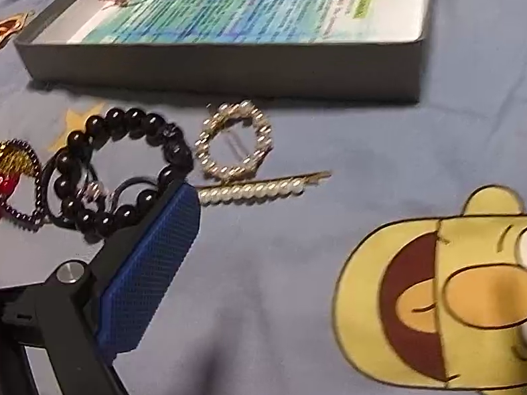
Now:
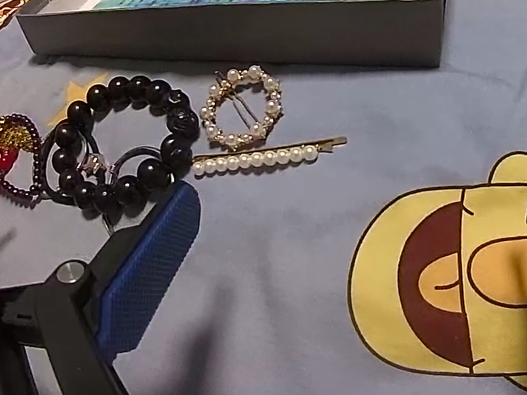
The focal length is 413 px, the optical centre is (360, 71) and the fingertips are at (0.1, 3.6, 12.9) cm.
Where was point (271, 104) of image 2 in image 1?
[261, 138]
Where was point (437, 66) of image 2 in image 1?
[417, 101]
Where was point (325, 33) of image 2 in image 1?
[310, 71]
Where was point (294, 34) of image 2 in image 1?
[282, 70]
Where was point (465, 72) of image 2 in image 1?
[442, 107]
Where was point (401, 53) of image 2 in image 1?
[383, 89]
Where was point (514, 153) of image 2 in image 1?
[487, 186]
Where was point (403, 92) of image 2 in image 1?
[384, 127]
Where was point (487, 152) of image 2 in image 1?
[462, 185]
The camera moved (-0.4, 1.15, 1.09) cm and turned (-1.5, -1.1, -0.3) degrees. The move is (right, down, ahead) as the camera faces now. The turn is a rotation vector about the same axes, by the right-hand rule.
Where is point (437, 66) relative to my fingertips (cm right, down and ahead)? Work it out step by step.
Match in image 1: (417, 101)
Lens distortion: small
With the camera's turn undone = (417, 101) rotated by (1.5, 1.1, 0.3) degrees = (425, 91)
Parallax in y = 91 - 66 = 25 px
Pixels from centre = 91 - 71 = 20 px
Depth = (focal length * move down - pixels from centre * move ahead) / parallax = (413 * 1.15 - 20 * 1.09) / 25 = (474.95 - 21.8) / 25 = 453.15 / 25 = 18.1 cm
Right of the camera = (x - centre x) * depth / focal length = (437 - 360) * 18.1 / 413 = 3.4 cm
Down from the camera = (y - centre y) * depth / focal length = (66 - 71) * 18.1 / 413 = -0.2 cm
Offset = (right, down, depth) - fingertips = (3.4, -0.2, 18.1) - (0.1, 3.6, 12.9) = (3.3, -3.8, 5.2) cm
Between the fingers? no
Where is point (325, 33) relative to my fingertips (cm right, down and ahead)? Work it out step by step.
Match in image 1: (310, 71)
Lens distortion: small
With the camera's turn undone = (310, 71) rotated by (1.5, 1.1, 0.3) degrees = (318, 60)
Parallax in y = 60 - 33 = 27 px
Pixels from centre = 60 - 71 = -11 px
Depth = (focal length * move down - pixels from centre * move ahead) / parallax = (413 * 1.15 - (-11) * 1.09) / 27 = (474.95 - (-11.99)) / 27 = 486.94 / 27 = 18.0 cm
Right of the camera = (x - centre x) * depth / focal length = (325 - 360) * 18.0 / 413 = -1.5 cm
Down from the camera = (y - centre y) * depth / focal length = (33 - 71) * 18.0 / 413 = -1.7 cm
Offset = (right, down, depth) - fingertips = (-1.5, -1.7, 18.0) - (0.1, 3.6, 12.9) = (-1.6, -5.3, 5.1) cm
Between the fingers? no
